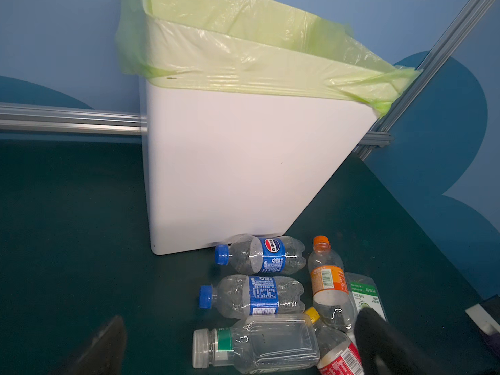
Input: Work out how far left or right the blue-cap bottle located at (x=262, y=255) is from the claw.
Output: Right: 4.4 centimeters.
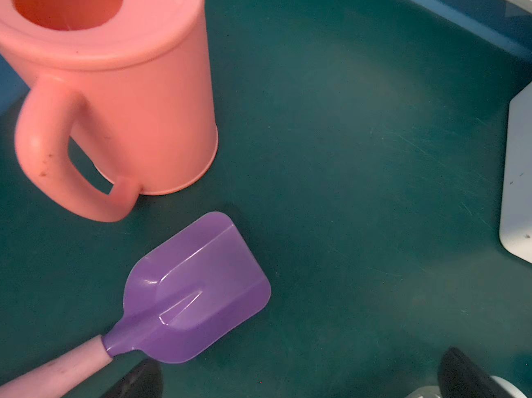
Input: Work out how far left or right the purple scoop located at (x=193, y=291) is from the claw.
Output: Left: 6.4 centimeters.
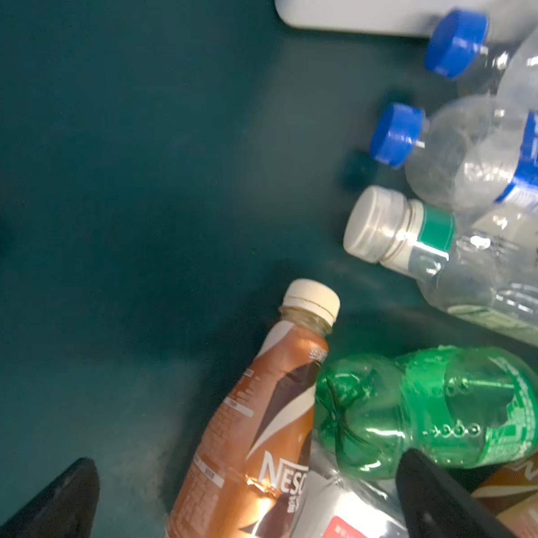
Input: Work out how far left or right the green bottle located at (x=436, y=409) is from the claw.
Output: Right: 10.2 centimeters.
